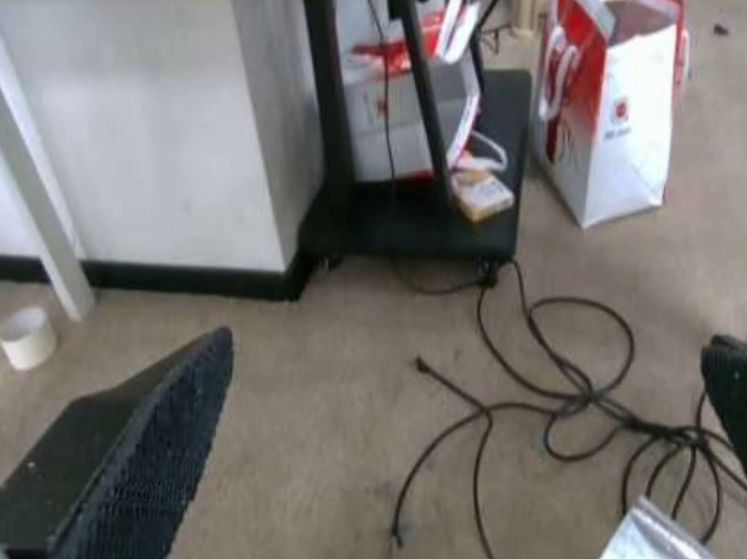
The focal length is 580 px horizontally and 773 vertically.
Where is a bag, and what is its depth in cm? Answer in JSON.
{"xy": [614, 44], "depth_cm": 100.4}
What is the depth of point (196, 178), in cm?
101.2
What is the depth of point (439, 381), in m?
0.934
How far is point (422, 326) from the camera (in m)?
1.021
